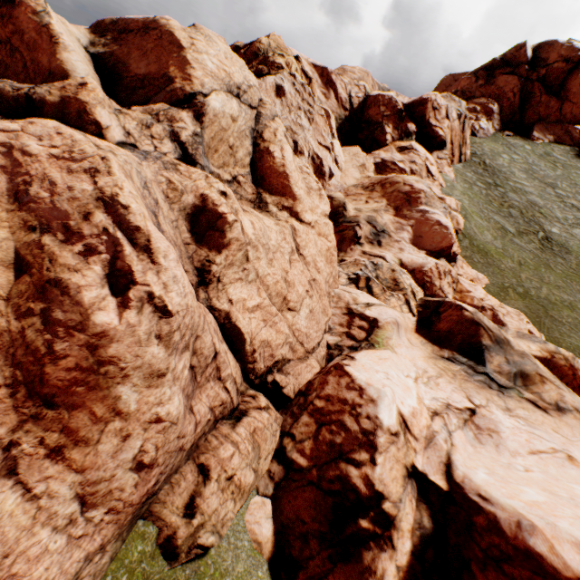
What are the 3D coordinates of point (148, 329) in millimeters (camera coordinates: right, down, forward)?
(-1950, 542, 3986)

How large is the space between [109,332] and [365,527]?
5.18 metres

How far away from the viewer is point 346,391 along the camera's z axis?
6703mm

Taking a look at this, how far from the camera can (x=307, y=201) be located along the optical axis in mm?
9641

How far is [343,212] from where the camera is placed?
15258 millimetres

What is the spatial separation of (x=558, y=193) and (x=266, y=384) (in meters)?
35.5

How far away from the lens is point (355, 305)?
32.9ft

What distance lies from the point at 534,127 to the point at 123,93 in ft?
159

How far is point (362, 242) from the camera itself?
575 inches

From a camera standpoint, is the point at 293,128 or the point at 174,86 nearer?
the point at 174,86

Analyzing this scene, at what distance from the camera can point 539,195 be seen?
2702 centimetres

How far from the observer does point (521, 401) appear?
8.52 meters

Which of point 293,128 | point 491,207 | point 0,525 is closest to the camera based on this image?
point 0,525

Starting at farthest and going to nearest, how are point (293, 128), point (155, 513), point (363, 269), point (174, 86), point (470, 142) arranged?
point (470, 142) → point (293, 128) → point (363, 269) → point (174, 86) → point (155, 513)

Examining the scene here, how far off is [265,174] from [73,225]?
19.6 ft

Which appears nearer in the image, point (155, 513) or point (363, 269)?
point (155, 513)

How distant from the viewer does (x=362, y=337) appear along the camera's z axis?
9.19 metres

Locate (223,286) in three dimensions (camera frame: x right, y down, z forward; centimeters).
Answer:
(-149, -7, 651)

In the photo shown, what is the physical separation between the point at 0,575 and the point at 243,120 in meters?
9.63

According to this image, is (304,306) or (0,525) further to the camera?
(304,306)

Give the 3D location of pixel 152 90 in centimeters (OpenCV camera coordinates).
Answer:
(-340, -495, 718)

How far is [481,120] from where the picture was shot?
3634 cm

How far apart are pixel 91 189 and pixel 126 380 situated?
2688mm
